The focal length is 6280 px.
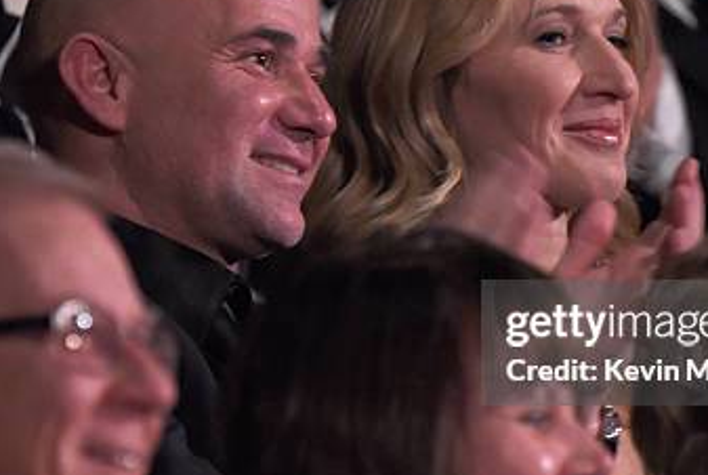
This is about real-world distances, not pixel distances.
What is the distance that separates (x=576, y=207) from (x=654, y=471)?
1.10 meters

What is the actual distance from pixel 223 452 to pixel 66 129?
167 cm

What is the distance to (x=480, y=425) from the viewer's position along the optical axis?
5.55 metres

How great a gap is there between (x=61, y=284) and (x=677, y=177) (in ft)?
6.62

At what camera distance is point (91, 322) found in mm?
5134

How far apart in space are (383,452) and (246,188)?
1.97m

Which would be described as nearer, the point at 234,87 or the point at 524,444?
the point at 524,444

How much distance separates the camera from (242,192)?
24.3 feet

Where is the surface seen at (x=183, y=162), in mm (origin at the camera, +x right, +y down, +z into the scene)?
(-202, -88, 7437)

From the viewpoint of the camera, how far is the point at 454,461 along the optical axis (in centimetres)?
552

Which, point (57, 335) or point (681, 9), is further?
point (681, 9)

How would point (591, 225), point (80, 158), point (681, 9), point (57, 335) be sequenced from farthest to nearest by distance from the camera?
point (681, 9), point (80, 158), point (591, 225), point (57, 335)

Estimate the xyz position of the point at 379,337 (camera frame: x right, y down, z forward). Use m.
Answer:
(0.02, 0.09, 5.54)

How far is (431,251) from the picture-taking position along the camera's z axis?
568 cm

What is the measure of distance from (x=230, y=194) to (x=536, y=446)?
1.85 m

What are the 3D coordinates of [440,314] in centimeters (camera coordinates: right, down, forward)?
(8, 7, 557)

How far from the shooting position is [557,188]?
7.75 meters

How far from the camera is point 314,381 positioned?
18.3ft

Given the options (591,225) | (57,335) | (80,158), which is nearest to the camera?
(57,335)

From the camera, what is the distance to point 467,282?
18.4ft

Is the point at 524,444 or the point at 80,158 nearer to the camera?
the point at 524,444

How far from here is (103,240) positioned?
5262mm

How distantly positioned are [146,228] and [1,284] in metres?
2.20
